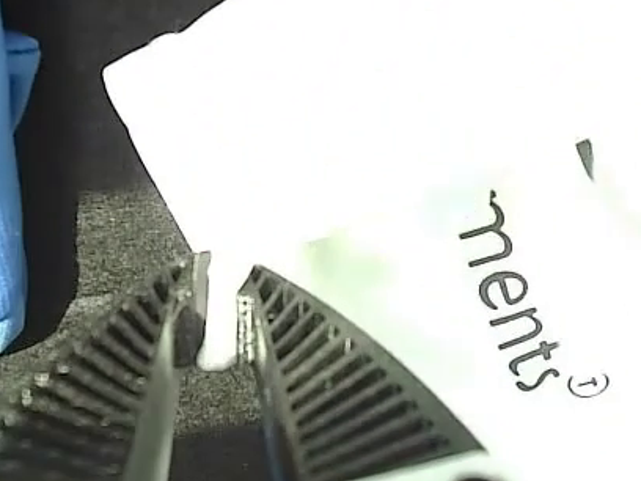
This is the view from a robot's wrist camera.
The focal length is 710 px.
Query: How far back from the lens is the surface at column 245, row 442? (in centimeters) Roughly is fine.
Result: 20 cm
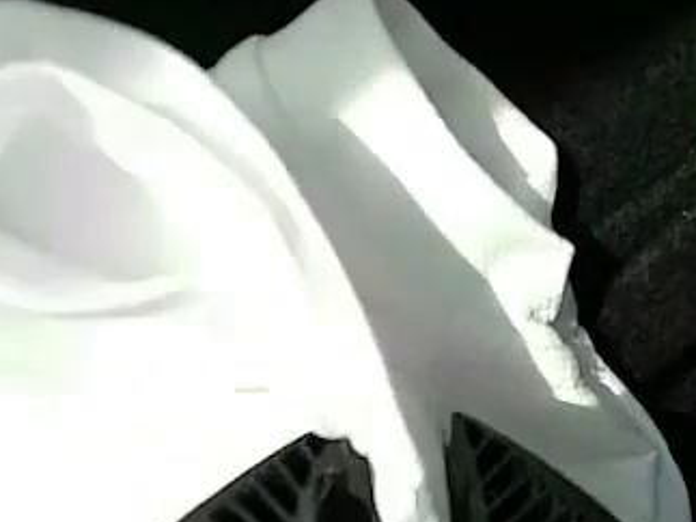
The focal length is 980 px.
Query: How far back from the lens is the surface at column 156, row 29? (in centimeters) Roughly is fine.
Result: 16 cm
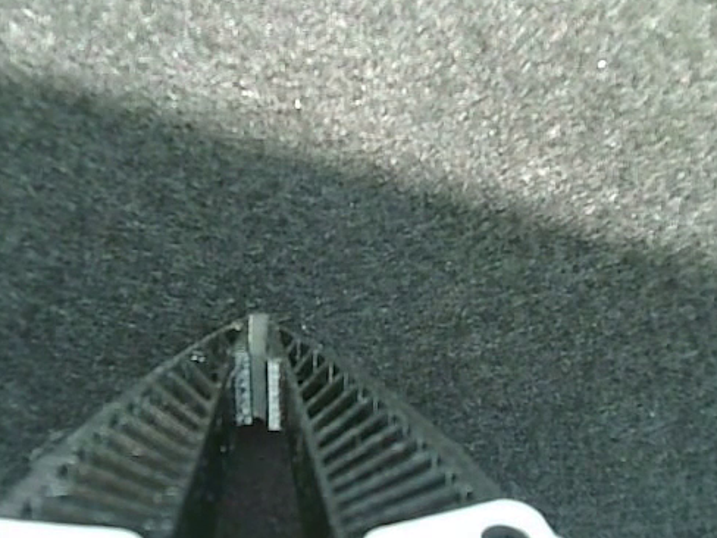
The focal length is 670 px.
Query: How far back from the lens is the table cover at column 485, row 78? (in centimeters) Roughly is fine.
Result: 14 cm
